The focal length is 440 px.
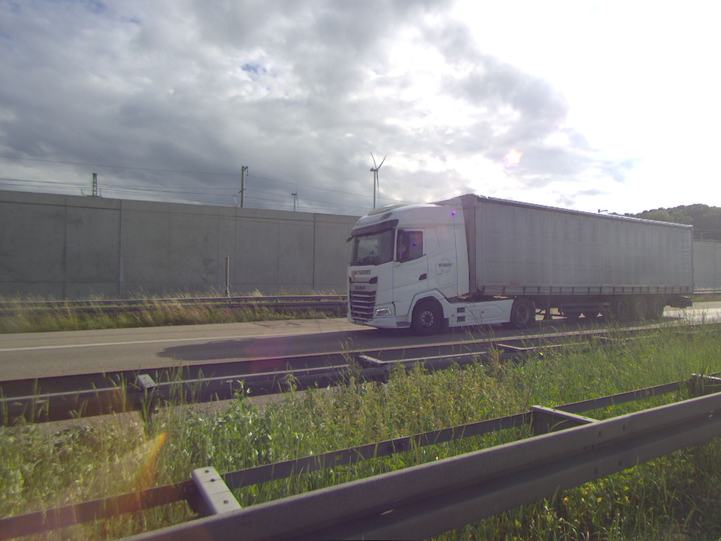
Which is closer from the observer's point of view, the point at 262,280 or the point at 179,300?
the point at 179,300

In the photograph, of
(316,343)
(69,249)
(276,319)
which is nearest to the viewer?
(316,343)

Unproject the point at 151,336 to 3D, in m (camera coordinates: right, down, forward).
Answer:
(-5.42, 1.65, 11.64)

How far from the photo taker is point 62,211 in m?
20.4

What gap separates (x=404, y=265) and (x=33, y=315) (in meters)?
12.3

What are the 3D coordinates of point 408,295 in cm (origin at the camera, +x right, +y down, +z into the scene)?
(146, 74, 1337)

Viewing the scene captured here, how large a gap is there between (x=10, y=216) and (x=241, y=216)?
9854 millimetres

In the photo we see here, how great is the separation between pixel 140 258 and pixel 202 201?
4.04m

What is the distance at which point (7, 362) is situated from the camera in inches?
319

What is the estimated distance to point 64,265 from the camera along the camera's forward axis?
803 inches

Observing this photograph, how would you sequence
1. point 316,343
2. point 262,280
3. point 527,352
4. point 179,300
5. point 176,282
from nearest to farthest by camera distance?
point 527,352 → point 316,343 → point 179,300 → point 176,282 → point 262,280

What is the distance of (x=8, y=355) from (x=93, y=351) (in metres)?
1.38

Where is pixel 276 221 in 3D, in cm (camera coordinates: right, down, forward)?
(-476, -264, 2523)

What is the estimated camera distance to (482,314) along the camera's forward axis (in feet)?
44.8

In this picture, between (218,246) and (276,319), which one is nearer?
(276,319)

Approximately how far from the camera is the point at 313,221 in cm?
2629

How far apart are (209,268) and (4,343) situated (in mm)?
13009

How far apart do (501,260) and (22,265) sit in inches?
788

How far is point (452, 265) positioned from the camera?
1311 centimetres

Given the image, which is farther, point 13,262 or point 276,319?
point 13,262

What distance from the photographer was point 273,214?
82.5ft

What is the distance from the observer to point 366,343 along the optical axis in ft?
34.5

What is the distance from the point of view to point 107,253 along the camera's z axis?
69.7 feet
